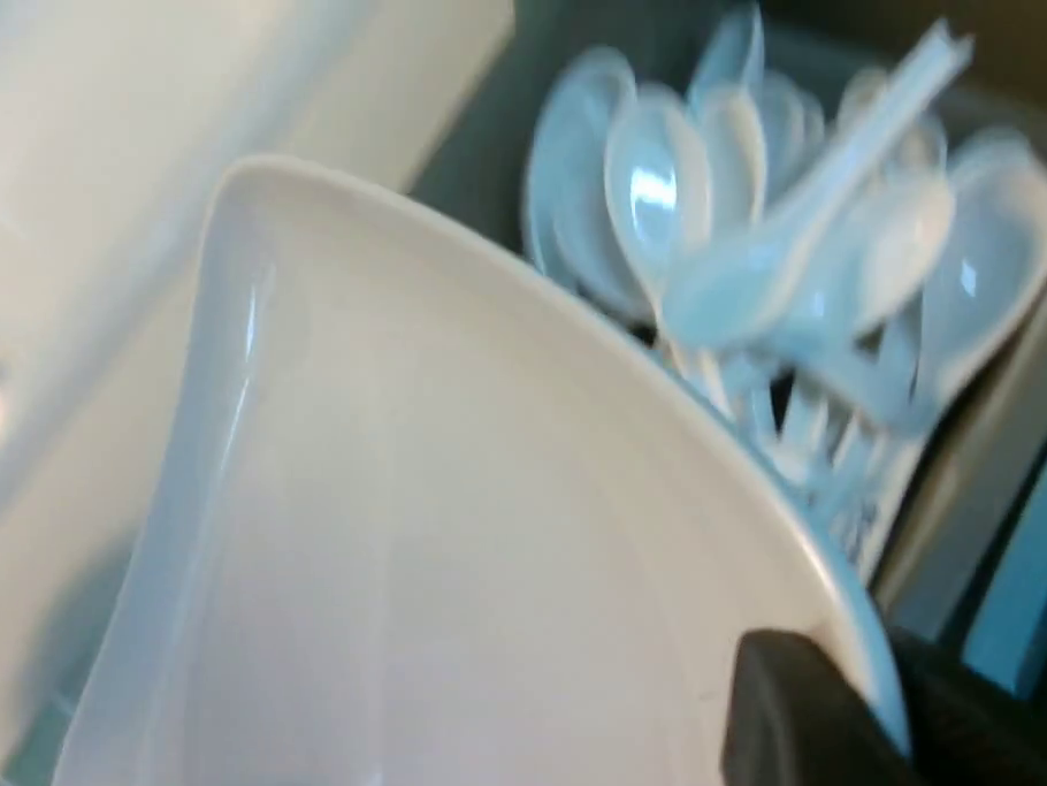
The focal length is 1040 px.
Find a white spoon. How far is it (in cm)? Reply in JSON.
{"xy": [594, 84], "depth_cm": 41.2}
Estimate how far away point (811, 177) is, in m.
0.39
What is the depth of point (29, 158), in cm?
57.4
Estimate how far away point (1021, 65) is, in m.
0.41
